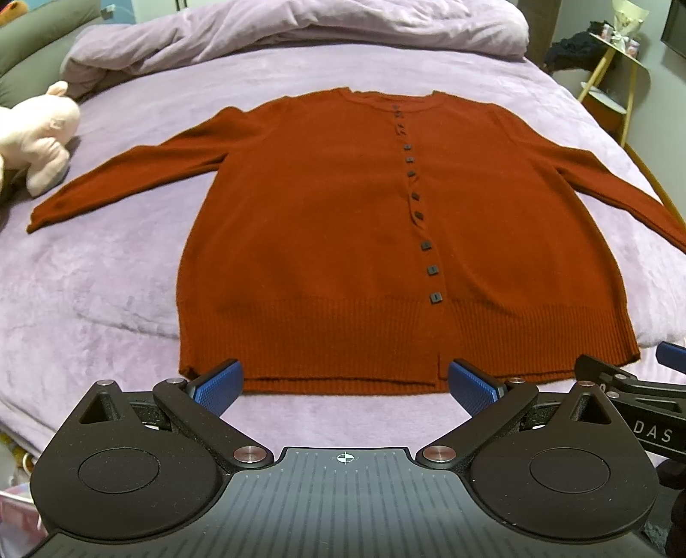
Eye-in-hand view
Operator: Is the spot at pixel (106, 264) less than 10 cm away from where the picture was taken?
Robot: no
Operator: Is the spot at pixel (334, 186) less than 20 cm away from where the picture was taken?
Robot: no
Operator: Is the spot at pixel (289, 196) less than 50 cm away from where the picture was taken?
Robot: yes
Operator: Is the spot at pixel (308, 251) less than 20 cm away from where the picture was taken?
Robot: no
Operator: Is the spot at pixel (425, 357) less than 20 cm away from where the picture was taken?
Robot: no
